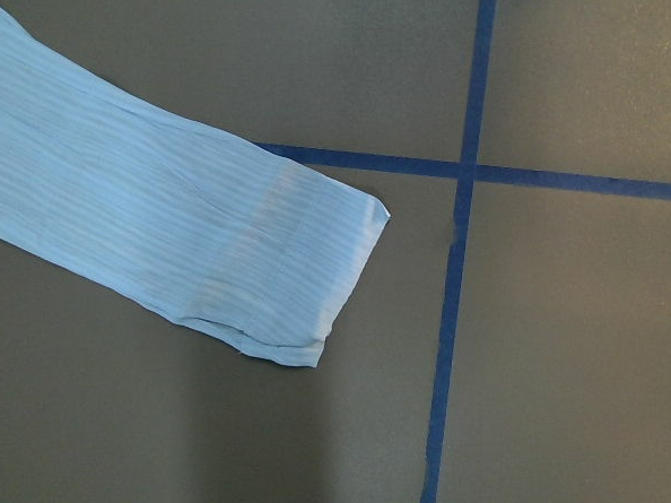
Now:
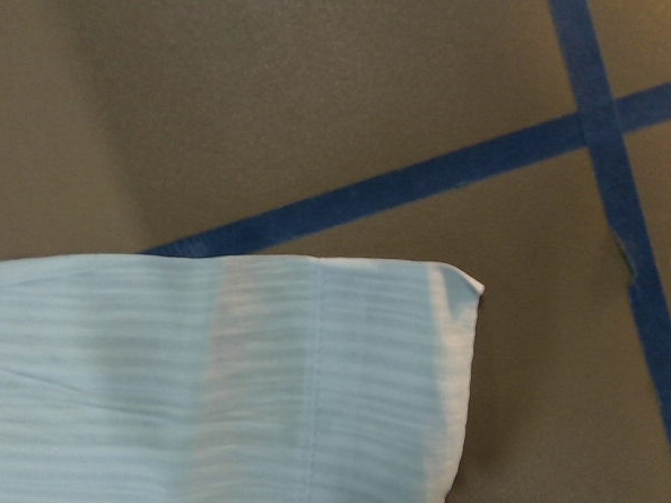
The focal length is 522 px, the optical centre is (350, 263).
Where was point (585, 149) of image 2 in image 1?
[456, 180]
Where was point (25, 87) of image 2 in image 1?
[235, 52]
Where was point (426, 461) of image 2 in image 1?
[334, 277]
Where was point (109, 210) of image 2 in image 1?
[247, 118]
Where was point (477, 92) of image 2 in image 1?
[421, 136]
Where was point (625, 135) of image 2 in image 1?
[475, 181]
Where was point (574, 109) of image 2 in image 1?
[458, 160]
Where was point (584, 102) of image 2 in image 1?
[464, 160]
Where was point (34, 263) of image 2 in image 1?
[205, 127]
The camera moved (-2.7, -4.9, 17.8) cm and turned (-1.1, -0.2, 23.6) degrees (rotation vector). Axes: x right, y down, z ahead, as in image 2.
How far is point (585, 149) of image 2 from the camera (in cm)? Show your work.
Match in image 1: (456, 180)
Lens distortion: small
With the camera's turn undone = (456, 180) rotated by (1.1, 0.2, -23.6) degrees = (414, 134)
Disparity in x = 414 - 585 = -171 px
Pixels from centre = 414 - 350 = 64 px
Depth = (focal length × move right - pixels from centre × move ahead) / disparity = (522 × (-2.7) - 64 × 17.8) / (-171) = (-1409.4 - 1139.2) / (-171) = -2548.6 / (-171) = 14.9 cm
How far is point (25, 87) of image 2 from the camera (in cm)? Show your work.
Match in image 1: (235, 52)
Lens distortion: small
With the camera's turn undone = (235, 52) rotated by (1.1, 0.2, -23.6) degrees = (159, 105)
Disparity in x = 159 - 25 = 134 px
Pixels from centre = 159 - 350 = -191 px
Depth = (focal length × move right - pixels from centre × move ahead) / disparity = (522 × (-2.7) - (-191) × 17.8) / 134 = (-1409.4 - (-3399.8)) / 134 = 1990.4 / 134 = 14.9 cm
